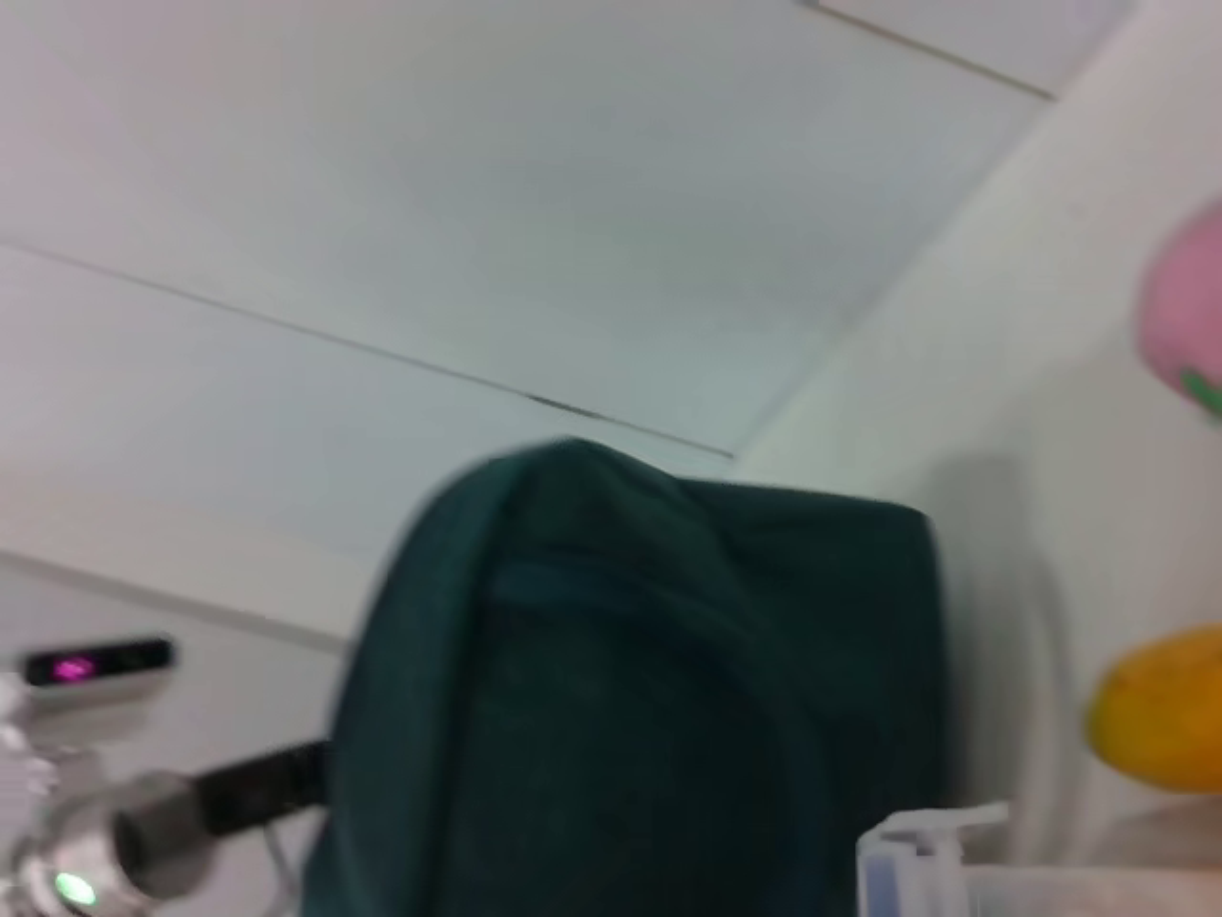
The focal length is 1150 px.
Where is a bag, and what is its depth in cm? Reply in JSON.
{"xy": [632, 688], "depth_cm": 33.2}
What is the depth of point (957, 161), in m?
0.55
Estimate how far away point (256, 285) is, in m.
0.73
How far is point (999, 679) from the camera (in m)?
0.41
